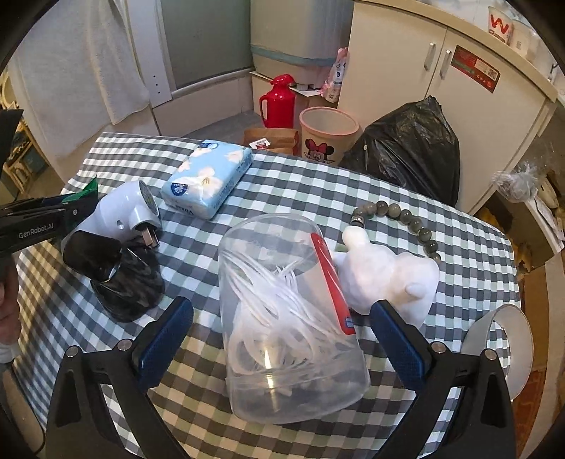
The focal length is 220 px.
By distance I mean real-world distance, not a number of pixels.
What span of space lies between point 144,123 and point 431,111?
121.7 cm

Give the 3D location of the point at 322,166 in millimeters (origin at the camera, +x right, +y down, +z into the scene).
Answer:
(38, -67, 197)

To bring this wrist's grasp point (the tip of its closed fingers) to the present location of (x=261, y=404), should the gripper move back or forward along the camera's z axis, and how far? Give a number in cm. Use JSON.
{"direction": "back", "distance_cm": 6.5}

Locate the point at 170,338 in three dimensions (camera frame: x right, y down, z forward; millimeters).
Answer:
(-51, 46, 82)

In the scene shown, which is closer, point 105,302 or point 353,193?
point 105,302

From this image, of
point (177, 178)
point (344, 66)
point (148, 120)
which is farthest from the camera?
point (148, 120)

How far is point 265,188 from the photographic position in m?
0.18

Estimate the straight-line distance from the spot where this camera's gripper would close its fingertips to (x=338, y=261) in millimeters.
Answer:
40

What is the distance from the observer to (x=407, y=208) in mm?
173

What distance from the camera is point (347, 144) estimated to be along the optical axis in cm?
74.5

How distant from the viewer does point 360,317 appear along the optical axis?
0.422 feet

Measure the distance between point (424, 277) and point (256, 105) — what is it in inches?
53.08

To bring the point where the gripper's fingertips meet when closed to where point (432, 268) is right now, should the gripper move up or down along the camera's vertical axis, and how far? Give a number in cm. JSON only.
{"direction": "up", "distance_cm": 1.9}

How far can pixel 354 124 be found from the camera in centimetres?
77.2

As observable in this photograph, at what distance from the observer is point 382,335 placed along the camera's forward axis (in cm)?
9.1

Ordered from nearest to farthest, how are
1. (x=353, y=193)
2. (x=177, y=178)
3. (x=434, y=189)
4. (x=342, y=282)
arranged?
(x=342, y=282) → (x=177, y=178) → (x=353, y=193) → (x=434, y=189)

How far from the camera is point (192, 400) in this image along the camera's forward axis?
9.6 cm

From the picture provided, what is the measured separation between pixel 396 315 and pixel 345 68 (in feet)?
3.01

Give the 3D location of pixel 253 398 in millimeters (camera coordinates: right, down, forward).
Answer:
(-11, 61, 66)

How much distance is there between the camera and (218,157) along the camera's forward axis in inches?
6.85

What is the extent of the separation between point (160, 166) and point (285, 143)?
0.52 m

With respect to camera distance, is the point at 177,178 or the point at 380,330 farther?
the point at 177,178

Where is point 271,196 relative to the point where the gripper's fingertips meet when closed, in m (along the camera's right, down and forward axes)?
(-0.010, -0.070, 0.049)

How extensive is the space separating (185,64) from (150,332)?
4.010ft

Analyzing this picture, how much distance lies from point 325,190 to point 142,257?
6.03 inches

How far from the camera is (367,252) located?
12.0cm

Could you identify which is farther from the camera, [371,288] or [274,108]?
[274,108]
